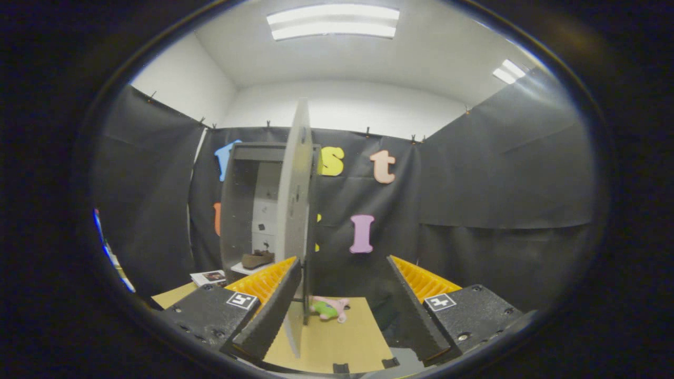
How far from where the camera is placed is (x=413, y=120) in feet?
5.051

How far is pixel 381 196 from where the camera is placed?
3.903 ft

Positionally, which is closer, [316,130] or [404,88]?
[316,130]

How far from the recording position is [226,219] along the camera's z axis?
0.610 meters

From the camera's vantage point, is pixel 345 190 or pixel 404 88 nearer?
pixel 345 190

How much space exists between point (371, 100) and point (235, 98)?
68.74 inches

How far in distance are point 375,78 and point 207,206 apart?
7.800 feet

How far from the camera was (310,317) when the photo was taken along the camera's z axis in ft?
2.146

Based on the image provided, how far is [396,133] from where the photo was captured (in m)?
1.397

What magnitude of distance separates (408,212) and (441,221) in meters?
0.298

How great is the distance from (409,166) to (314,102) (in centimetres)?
125.0

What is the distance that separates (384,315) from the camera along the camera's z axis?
3.597ft

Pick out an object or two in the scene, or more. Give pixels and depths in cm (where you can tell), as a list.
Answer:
- brown shoe (258, 259): 69.2 cm
- counter (337, 337)
- shoe cabinet (253, 210): 88.3 cm

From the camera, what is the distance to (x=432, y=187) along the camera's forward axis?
1.053 m

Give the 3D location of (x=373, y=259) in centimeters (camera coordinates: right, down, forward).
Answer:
(22.1, 51.4, 114.5)

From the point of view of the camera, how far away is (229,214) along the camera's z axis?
2.088ft

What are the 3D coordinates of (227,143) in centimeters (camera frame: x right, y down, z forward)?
(-96.8, -51.3, 115.6)

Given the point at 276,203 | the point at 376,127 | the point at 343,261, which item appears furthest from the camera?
the point at 376,127
